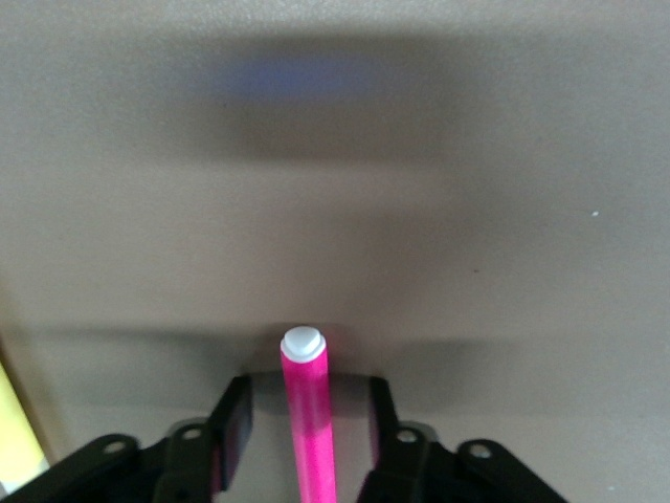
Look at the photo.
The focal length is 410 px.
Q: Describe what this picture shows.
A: A bright pink, pen-like stick with a white end is between two black gripper fingers above a plain greyish surface, with part of something yellow at the left edge.
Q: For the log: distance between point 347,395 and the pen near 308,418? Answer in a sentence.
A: My estimate is 1.8 cm.
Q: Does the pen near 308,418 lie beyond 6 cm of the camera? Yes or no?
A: yes
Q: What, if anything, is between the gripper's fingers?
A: A pink pen-like stick with a white end
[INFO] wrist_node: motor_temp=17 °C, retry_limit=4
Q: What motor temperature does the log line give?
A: 17 °C
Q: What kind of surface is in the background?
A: A plain, greyish-beige surface
